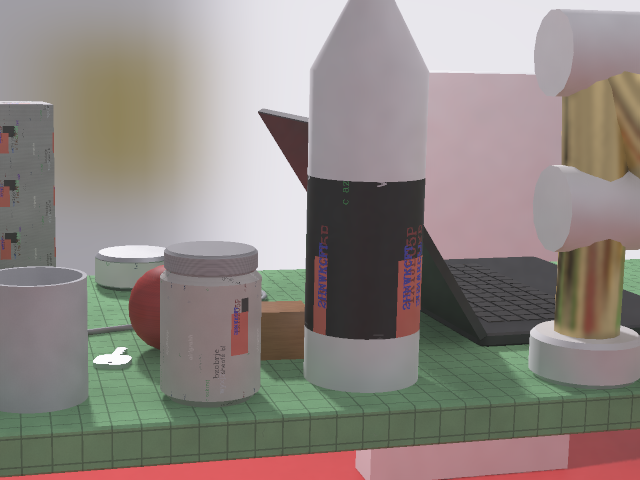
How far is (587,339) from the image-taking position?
83.8cm

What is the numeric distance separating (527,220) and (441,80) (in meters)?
0.461

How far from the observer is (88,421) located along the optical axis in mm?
733

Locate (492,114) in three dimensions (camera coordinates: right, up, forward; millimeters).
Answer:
(460, 335, 2951)

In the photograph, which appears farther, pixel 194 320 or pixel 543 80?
pixel 543 80

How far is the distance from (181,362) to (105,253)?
41.8cm

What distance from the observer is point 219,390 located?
0.761m

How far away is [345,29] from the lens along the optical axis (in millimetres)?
789

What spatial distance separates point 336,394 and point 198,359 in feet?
0.363

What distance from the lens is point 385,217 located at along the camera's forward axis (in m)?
0.790

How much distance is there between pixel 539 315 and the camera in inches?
39.85

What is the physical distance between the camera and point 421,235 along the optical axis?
0.819 m

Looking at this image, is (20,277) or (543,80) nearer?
(20,277)

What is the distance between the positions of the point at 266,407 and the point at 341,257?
0.120m

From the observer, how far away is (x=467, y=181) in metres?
2.964

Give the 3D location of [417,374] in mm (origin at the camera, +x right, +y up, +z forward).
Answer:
(74, -102, 843)

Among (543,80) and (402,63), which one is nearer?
(402,63)
